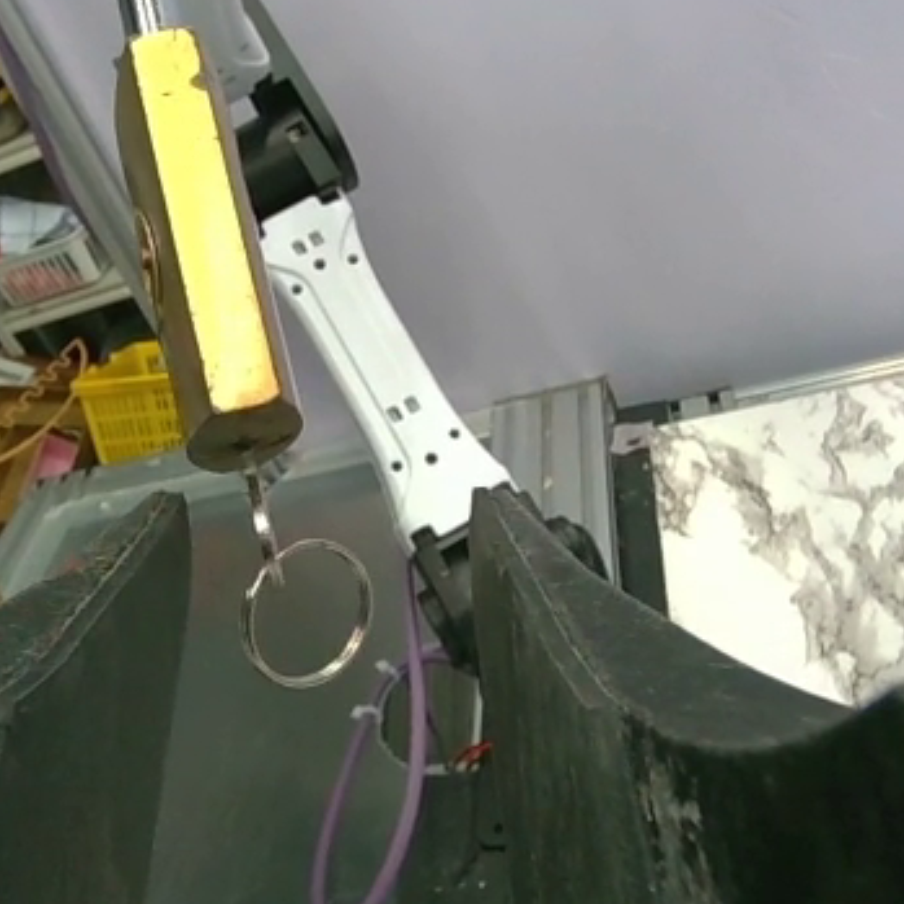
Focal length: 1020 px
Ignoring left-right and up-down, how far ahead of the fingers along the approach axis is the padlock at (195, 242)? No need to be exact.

approximately 1 centimetre

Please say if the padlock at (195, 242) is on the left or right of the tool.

left

